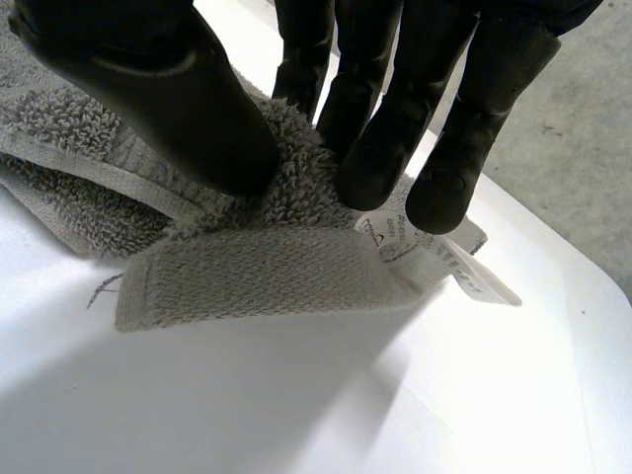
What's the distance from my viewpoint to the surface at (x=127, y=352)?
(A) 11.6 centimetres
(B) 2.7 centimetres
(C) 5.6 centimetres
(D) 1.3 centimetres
A
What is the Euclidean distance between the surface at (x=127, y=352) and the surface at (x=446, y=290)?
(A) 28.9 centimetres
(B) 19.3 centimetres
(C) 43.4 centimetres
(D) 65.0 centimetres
B
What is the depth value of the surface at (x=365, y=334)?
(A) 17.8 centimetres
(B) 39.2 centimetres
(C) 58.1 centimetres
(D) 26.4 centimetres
A
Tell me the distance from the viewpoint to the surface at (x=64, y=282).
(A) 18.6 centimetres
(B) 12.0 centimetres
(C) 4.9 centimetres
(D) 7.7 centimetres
B
